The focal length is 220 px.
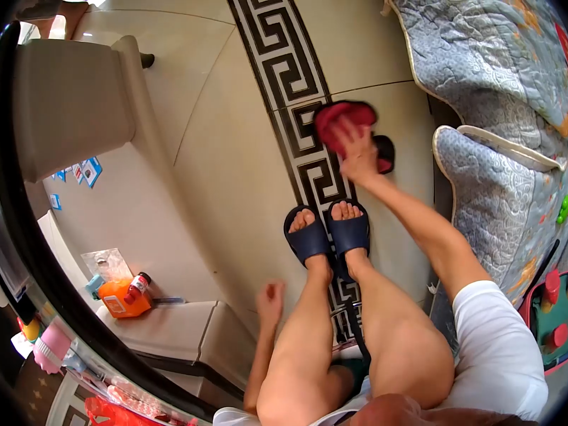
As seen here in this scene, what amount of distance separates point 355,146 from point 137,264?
0.69 meters

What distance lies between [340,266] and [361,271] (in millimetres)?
147

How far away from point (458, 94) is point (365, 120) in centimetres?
22.9

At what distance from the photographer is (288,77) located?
0.43 meters

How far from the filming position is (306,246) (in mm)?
564

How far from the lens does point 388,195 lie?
1.231ft

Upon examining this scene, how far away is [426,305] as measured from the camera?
2.021 feet

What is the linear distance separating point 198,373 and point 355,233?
0.51m

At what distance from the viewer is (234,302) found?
0.56 meters

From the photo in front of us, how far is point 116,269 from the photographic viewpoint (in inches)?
20.56

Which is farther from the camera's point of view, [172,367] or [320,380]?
[172,367]

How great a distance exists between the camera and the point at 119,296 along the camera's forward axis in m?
0.46

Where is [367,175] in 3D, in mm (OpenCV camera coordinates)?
(175, -79, 427)

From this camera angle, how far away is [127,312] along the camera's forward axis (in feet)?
1.57

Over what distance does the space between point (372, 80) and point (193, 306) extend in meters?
0.81

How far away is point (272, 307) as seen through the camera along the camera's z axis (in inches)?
18.07

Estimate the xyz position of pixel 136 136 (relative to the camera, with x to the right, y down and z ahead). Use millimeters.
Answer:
(-305, -156, 354)

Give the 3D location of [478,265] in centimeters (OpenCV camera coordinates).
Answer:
(25.7, 7.3, 19.6)

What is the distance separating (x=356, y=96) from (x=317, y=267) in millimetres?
444
